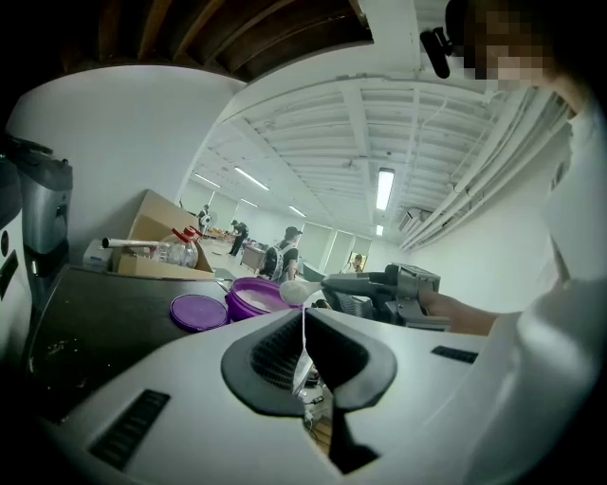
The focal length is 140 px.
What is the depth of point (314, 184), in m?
3.35
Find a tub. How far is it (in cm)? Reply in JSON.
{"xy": [253, 297], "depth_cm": 32.8}
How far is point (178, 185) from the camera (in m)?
1.00
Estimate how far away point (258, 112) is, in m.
1.52
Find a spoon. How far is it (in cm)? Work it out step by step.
Location: (296, 292)
Edge pixels: (280, 293), (313, 293)
Apparent span = 313 - 280 = 33 px
True span ≈ 5.0 cm
Depth = focal length · true span / apparent span = 140 · 5.0 / 33 = 21.2 cm
